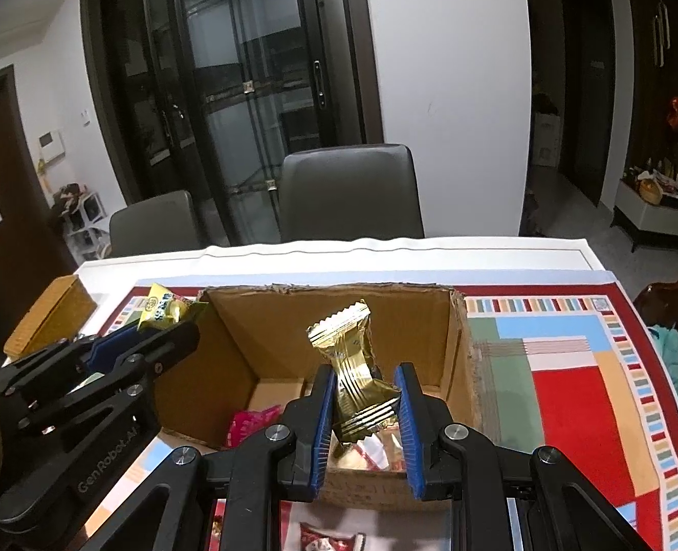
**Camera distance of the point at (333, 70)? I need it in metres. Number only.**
1.105

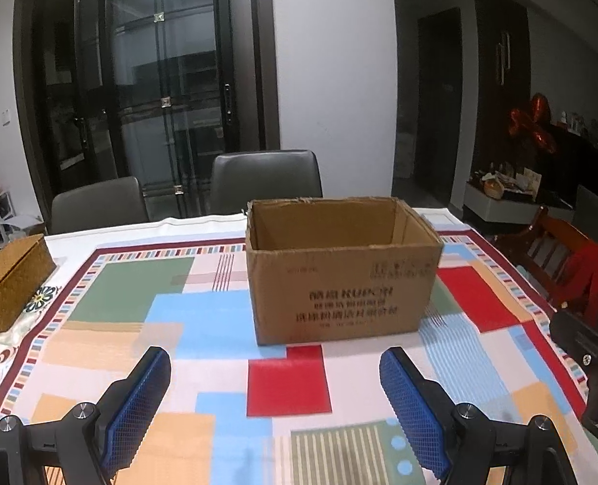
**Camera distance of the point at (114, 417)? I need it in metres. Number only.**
0.060

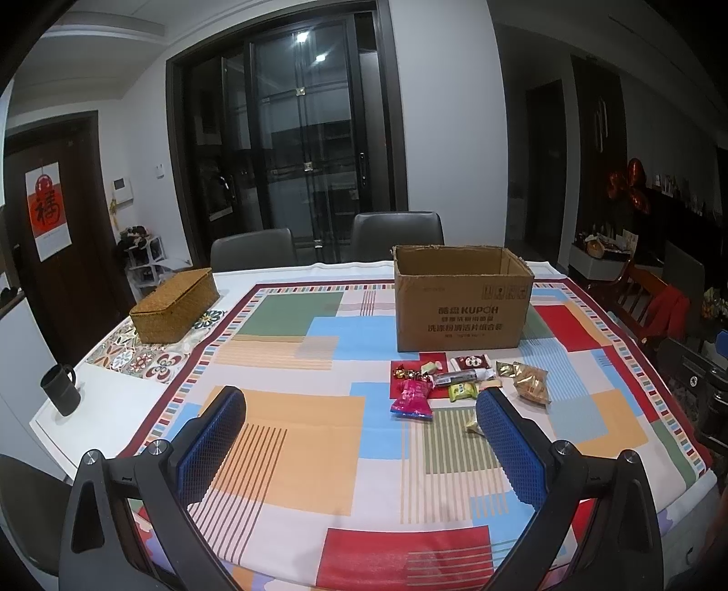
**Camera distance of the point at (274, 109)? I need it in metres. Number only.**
1.347

